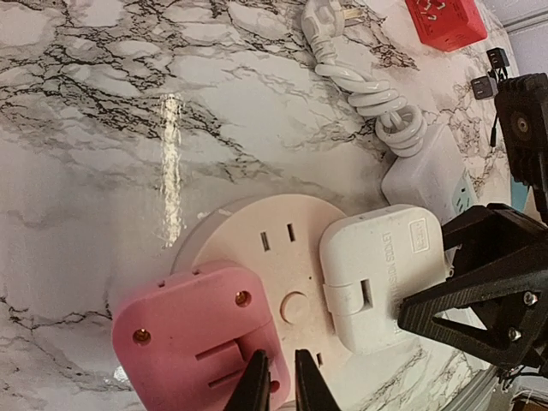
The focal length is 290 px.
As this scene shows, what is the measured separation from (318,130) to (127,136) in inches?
4.20

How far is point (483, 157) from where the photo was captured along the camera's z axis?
0.298m

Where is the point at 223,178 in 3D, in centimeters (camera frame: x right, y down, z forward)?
(-2.7, -1.6, 13.8)

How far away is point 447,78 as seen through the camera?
0.259 metres

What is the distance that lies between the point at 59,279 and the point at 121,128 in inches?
2.87

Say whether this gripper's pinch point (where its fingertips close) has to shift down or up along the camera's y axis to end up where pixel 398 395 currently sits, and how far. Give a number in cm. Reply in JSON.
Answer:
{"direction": "down", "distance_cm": 11.2}

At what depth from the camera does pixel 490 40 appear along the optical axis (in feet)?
1.267

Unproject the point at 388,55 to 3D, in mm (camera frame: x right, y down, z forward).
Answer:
(91, -130, 206)

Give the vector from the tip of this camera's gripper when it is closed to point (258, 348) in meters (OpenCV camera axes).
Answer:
(-0.009, -0.004, 0.003)

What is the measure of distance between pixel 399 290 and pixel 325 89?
126 mm

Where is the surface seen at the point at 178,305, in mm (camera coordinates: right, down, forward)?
(-31, 29, 83)

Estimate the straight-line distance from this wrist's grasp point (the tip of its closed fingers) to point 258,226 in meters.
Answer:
0.053

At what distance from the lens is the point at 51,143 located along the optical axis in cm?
9.8

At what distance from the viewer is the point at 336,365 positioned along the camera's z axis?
0.132 meters

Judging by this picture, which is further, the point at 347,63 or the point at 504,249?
the point at 347,63

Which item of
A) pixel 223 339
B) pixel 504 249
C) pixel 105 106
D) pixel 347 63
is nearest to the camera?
pixel 223 339

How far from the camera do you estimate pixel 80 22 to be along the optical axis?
99 mm

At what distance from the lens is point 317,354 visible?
12.9 cm

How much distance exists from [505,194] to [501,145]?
0.074 metres

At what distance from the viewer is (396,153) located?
0.619 ft

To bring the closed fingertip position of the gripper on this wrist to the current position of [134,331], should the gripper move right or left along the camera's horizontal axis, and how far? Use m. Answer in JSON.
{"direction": "left", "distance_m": 0.045}

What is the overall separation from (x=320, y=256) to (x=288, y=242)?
0.016 meters

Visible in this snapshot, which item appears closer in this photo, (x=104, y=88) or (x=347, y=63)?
(x=104, y=88)

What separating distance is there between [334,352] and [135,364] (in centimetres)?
9.5

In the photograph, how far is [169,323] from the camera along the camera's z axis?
0.081 meters

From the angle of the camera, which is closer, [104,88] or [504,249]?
[104,88]

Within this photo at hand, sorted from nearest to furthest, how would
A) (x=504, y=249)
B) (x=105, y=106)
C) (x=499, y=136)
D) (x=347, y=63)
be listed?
(x=105, y=106) → (x=504, y=249) → (x=347, y=63) → (x=499, y=136)
